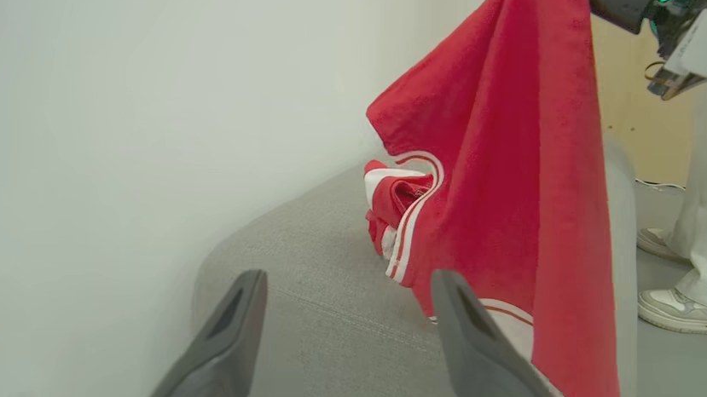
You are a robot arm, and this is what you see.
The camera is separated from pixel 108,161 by 526 mm.
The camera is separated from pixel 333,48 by 863 mm.
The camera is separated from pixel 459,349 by 81 mm.
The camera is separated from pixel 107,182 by 529 mm.
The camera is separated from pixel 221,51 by 632 mm.
